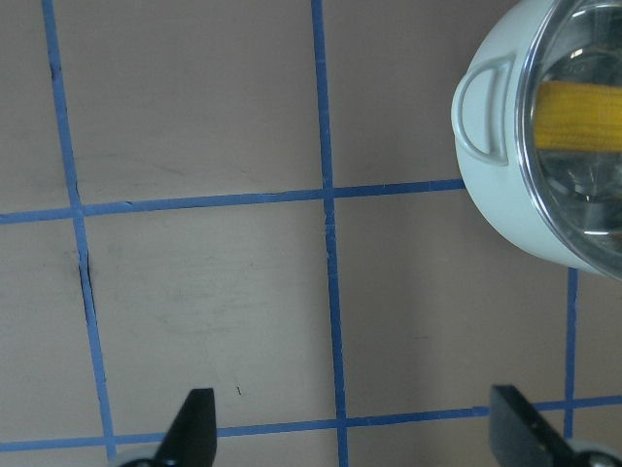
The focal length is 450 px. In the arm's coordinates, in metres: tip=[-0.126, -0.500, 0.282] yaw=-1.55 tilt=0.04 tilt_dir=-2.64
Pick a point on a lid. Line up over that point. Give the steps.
Lid: pixel (569, 97)
Going straight down, the gripper lands at: (321, 254)
Offset right in the picture ~ 0.181 m
Offset up in the picture ~ 0.132 m
Picture right, in the arm's axes = (cos(yaw), sin(yaw)) = (cos(-1.55), sin(-1.55)) = (0.021, -1.000)
Picture up, in the arm's axes = (-sin(yaw), cos(yaw)) = (1.000, 0.021)
Move = offset right * picture right + offset up * picture up = 0.181 * (0.021, -1.000) + 0.132 * (1.000, 0.021) = (0.136, -0.178) m
New position = tip + move = (-0.126, -0.500) + (0.136, -0.178) = (0.010, -0.678) m
Distance to move = sqrt(0.136**2 + (-0.178)**2) = 0.224 m
Lined up before moving (within 0.02 m)? 0.224 >= 0.02, so no
